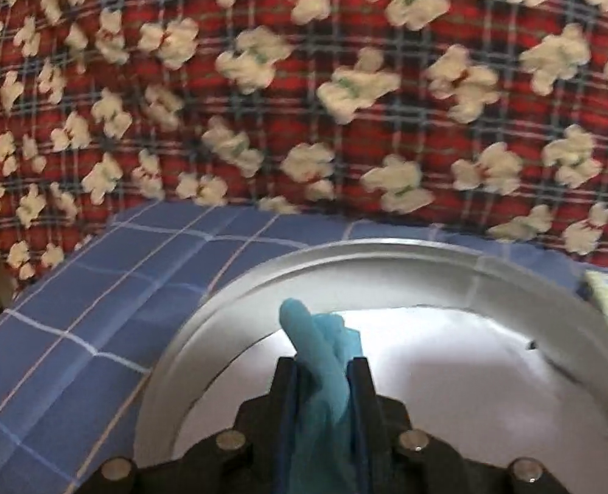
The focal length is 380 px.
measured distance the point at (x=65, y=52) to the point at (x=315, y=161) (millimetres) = 419
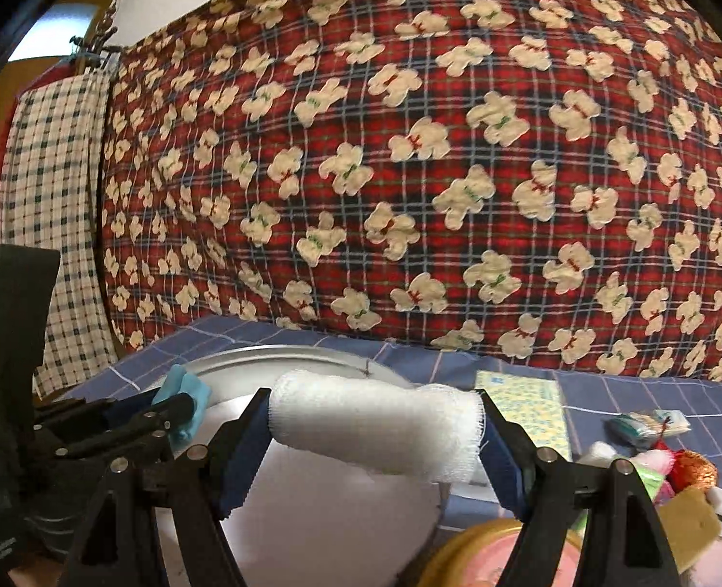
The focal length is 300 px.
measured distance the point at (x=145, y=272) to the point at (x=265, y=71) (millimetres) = 565
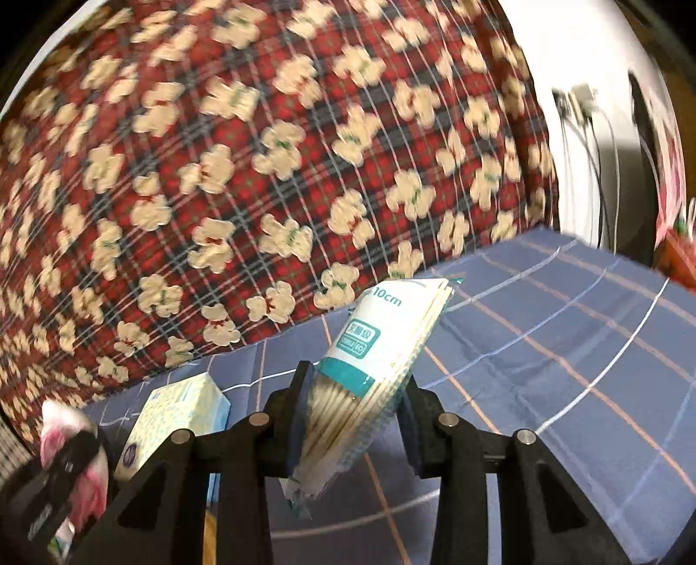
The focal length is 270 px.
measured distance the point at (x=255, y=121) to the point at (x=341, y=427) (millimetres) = 339
